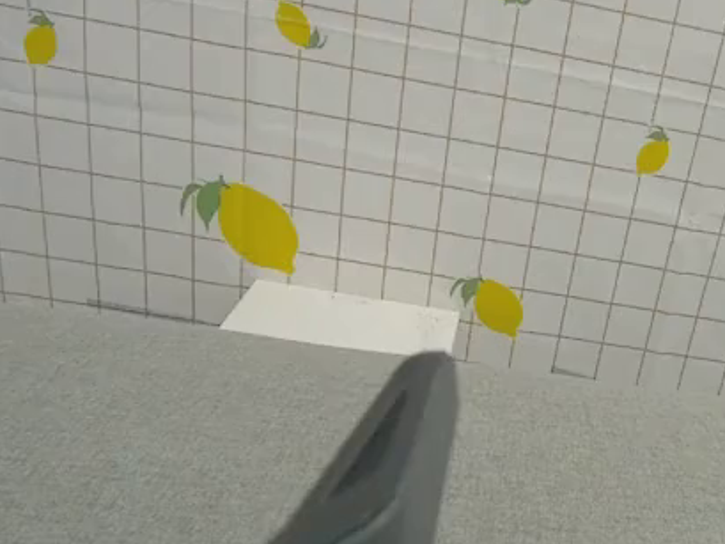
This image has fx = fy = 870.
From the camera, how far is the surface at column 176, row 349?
43.2 centimetres.

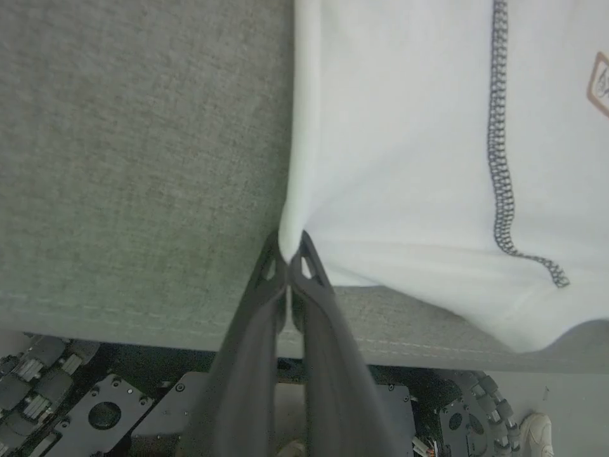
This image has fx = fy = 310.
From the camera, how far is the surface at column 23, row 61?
6.4 centimetres.

